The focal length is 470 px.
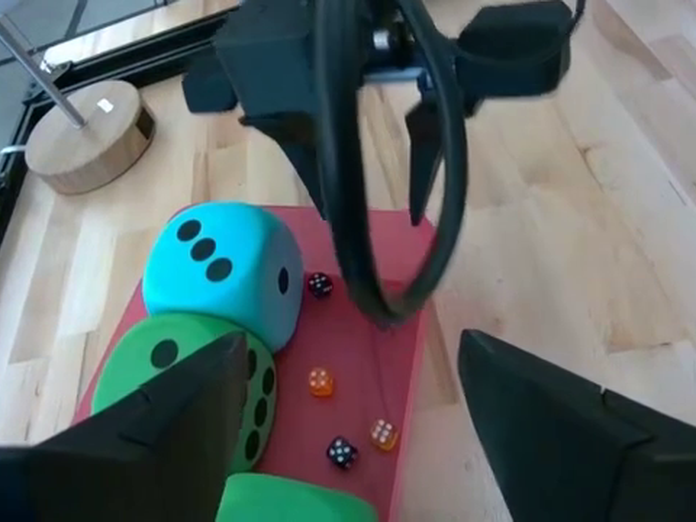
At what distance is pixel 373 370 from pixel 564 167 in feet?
0.681

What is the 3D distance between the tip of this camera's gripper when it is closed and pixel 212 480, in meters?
0.044

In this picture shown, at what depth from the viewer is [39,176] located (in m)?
0.457

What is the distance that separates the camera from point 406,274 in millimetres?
337

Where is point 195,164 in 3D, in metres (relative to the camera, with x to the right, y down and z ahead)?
(-0.150, -0.095, 0.452)

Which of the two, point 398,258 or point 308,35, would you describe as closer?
point 308,35

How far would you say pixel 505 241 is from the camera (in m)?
0.336

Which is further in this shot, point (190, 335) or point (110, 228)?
point (110, 228)

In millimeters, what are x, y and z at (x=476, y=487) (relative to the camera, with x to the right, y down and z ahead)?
(69, 123, 257)

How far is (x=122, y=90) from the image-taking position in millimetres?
496

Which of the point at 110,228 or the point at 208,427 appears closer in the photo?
the point at 208,427

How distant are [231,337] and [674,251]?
0.309 meters

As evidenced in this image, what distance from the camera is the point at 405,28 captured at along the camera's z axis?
20.9 cm

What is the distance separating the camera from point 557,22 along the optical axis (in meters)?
0.188

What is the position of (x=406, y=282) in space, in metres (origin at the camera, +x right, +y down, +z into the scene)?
(0.041, 0.015, 0.334)

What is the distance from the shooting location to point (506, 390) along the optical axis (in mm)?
87

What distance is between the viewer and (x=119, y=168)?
18.26 inches

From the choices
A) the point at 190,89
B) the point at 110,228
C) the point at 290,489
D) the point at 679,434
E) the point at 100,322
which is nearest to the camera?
the point at 679,434

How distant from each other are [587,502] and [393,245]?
289 mm

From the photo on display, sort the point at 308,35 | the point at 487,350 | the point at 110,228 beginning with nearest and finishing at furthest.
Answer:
the point at 487,350 → the point at 308,35 → the point at 110,228

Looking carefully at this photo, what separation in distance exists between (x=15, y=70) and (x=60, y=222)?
3.039 metres

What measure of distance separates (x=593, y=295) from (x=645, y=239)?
0.054m

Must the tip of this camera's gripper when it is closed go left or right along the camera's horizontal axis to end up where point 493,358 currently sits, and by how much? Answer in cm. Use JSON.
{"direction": "right", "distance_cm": 2.6}

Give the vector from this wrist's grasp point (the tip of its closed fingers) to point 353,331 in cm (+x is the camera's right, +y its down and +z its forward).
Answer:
(0.1, 2.8, 21.1)

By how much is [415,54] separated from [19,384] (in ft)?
1.243

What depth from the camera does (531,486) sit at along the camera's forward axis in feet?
0.265

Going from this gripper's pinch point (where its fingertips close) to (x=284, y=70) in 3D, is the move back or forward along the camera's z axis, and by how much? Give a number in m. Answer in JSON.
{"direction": "forward", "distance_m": 0.067}
